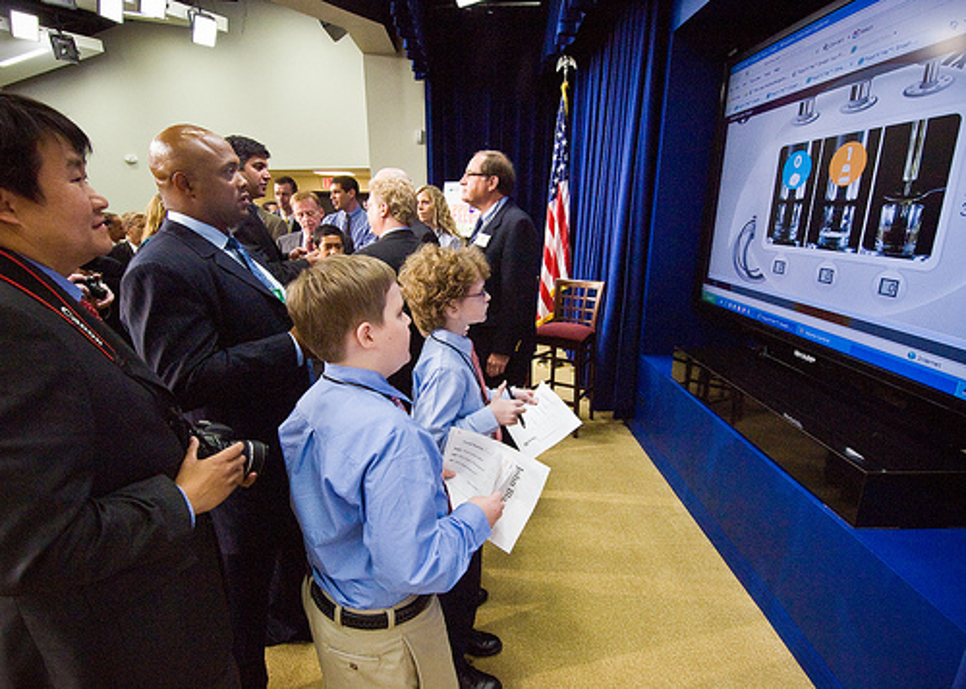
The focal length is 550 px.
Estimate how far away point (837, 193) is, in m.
1.67
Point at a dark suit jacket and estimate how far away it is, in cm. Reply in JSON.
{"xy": [219, 359], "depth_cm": 122.0}
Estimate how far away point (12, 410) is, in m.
0.68
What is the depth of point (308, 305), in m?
0.98
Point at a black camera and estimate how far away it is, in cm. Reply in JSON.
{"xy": [223, 440], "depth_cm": 100.1}
